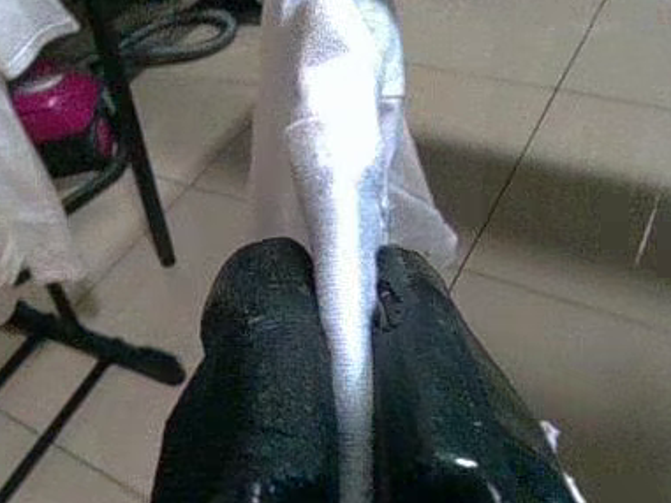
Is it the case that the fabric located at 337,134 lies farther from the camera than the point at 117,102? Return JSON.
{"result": false}
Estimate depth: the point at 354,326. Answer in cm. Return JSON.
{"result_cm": 7.2}
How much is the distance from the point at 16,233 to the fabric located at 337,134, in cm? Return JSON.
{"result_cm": 77.9}
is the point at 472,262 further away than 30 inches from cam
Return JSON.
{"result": true}
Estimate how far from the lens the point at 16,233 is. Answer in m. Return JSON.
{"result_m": 0.775}
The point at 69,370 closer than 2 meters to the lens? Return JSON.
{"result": true}
